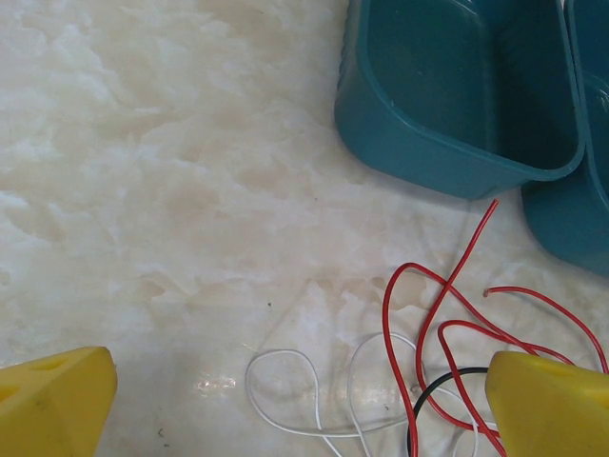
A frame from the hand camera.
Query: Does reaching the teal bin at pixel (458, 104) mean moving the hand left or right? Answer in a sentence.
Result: The teal bin at pixel (458, 104) is positioned to the gripper's right.
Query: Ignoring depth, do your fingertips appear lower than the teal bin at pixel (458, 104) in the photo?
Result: Yes.
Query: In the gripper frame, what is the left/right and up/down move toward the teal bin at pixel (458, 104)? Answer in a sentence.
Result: It's 13.0 centimeters to the right and 3.1 centimeters up in the gripper's frame.
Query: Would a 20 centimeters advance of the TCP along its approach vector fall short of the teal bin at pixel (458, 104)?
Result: yes
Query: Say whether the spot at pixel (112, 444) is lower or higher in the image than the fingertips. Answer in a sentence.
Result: The spot at pixel (112, 444) is lower in the image.
